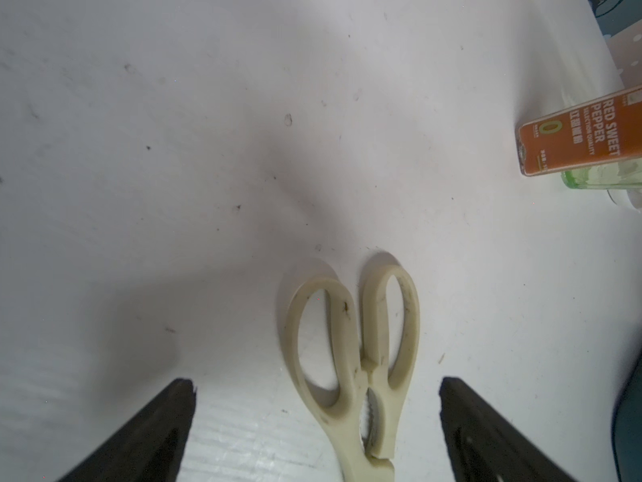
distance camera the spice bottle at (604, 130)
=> It's 186 mm away.
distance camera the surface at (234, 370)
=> It's 118 mm away.
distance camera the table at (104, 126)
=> It's 96 mm away.
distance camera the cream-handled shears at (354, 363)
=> It's 136 mm away.
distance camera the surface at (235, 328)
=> It's 119 mm away.
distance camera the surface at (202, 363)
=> It's 112 mm away.
